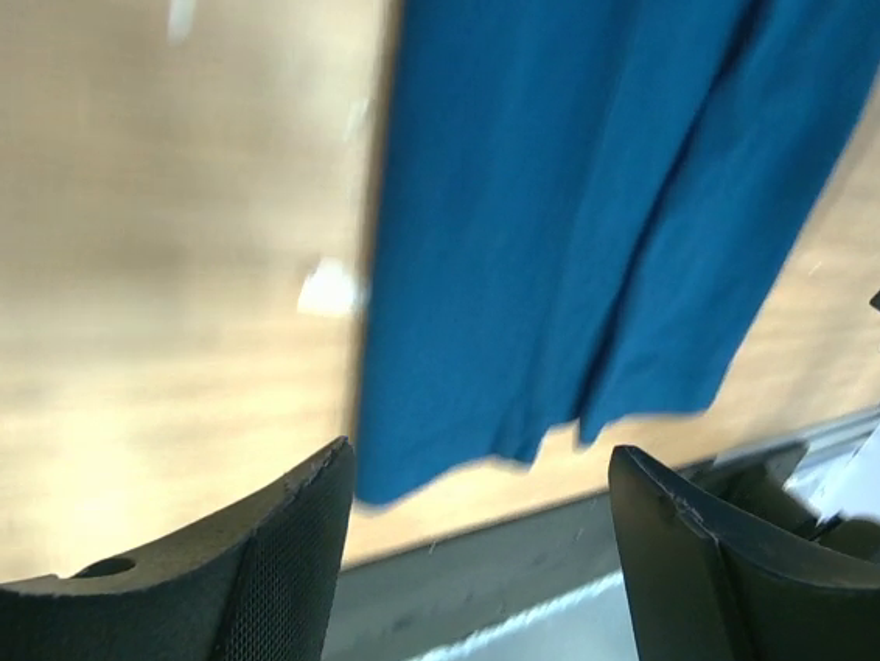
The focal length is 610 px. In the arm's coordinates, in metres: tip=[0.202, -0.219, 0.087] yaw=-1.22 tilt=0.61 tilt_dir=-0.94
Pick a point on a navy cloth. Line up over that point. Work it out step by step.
Navy cloth: pixel (607, 174)
Where the gripper would land: (352, 303)
Gap right in the image ≈ 0.102 m
Gap up in the image ≈ 0.021 m
Image right, in the arm's axes = (cos(yaw), sin(yaw)) = (cos(-1.22), sin(-1.22)) = (0.344, -0.939)
Image up, in the arm's axes = (-sin(yaw), cos(yaw)) = (0.939, 0.344)
Move = gap right × image right + gap up × image up = 0.102 × (0.344, -0.939) + 0.021 × (0.939, 0.344) = (0.055, -0.089) m
Goal = tip + move = (0.202, -0.219) + (0.055, -0.089) = (0.257, -0.308) m
Length of the move = √(0.055² + (-0.089)²) = 0.105 m
Already lined up (within 0.02 m)? 0.105 ≥ 0.02, so no
